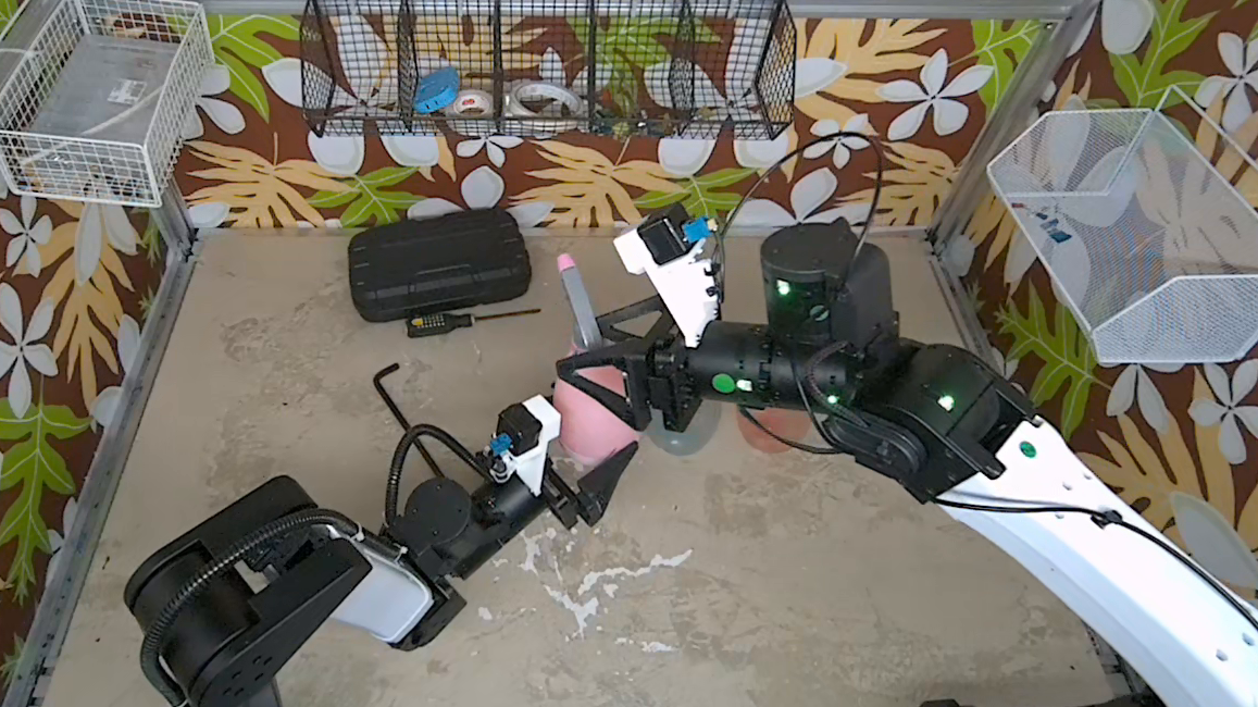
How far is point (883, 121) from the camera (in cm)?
112.2
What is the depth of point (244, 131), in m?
1.125
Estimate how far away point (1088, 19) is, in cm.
96.0
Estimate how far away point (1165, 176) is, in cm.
83.7
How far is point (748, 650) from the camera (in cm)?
84.9
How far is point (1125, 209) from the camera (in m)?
0.895
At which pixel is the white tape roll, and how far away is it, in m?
(539, 101), 1.005 m
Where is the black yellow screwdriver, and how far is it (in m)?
(423, 324), 1.095 m
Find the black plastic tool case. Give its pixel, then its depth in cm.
(460, 258), 112.9 cm
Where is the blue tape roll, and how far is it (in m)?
(437, 91), 0.966 m
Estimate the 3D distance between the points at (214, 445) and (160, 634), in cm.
58.0
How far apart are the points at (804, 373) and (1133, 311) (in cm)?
40.5
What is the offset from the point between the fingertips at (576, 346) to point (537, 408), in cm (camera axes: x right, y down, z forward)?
-2.9, 5.6, 6.7
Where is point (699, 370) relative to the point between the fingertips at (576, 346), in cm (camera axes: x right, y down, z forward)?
7.9, 1.3, -7.7
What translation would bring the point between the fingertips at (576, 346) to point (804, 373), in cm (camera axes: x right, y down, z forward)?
13.8, 1.3, -11.3
